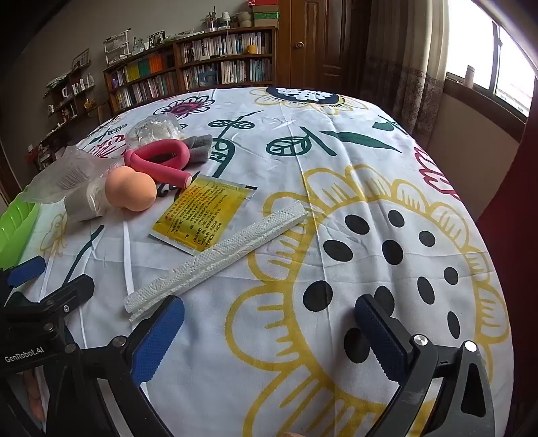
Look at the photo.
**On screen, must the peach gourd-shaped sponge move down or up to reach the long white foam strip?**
down

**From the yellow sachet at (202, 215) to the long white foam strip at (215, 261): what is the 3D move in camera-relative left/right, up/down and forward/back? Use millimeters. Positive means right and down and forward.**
[18, 30, -26]

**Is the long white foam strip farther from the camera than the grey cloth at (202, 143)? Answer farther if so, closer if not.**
closer

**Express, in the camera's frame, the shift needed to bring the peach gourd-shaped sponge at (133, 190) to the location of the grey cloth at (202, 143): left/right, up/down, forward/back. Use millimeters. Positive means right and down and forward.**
[40, -60, 54]

